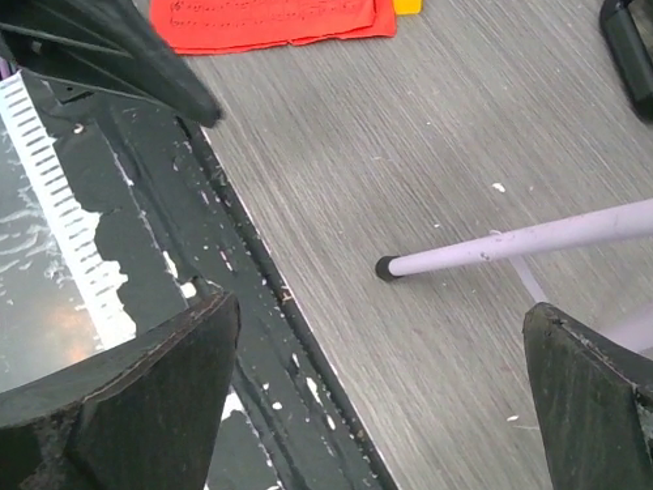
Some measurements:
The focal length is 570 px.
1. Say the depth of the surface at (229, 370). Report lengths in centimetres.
14.5 centimetres.
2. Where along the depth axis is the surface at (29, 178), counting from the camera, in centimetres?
49.8 centimetres.
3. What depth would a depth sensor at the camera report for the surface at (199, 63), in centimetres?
52.5 centimetres.
